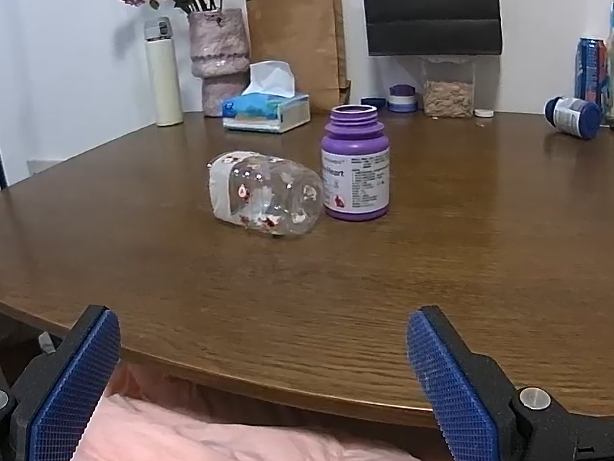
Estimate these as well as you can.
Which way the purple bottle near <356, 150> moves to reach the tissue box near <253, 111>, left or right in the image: left.
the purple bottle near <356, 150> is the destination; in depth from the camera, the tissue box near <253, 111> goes closer
